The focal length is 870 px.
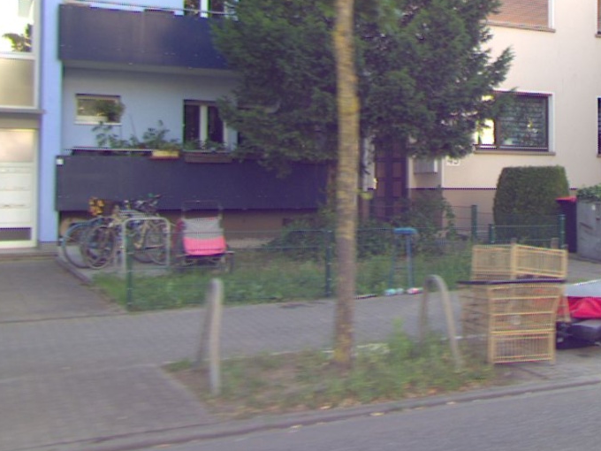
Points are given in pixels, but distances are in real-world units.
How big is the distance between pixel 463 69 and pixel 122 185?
23.0 feet

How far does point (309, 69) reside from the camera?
45.2 ft

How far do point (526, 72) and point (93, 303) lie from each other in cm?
1362

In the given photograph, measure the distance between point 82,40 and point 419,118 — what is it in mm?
7214

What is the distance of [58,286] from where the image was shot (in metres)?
12.5

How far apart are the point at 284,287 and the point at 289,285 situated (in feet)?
0.91

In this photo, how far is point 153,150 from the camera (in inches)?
695

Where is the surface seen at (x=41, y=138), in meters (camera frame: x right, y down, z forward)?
(-4.77, -1.61, 17.17)

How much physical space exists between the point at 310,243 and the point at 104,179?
181 inches

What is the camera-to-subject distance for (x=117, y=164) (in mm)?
17605

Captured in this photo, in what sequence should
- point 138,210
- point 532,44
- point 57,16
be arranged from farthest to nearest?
1. point 532,44
2. point 57,16
3. point 138,210

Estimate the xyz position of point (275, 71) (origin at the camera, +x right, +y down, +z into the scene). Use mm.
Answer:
(-386, -2397, 14146)

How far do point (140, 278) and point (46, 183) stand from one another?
17.9 feet

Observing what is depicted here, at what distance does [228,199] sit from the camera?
18.4 meters

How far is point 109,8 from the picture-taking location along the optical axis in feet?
57.0

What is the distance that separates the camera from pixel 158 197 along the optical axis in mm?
17896

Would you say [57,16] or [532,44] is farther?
[532,44]

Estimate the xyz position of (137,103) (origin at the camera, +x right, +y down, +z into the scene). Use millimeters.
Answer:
(-3343, -2472, 18783)

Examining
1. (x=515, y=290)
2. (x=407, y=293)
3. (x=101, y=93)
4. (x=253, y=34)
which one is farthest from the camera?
(x=101, y=93)

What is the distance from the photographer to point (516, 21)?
2072cm

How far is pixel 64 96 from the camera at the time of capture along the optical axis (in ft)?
59.9

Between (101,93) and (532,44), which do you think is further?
(532,44)
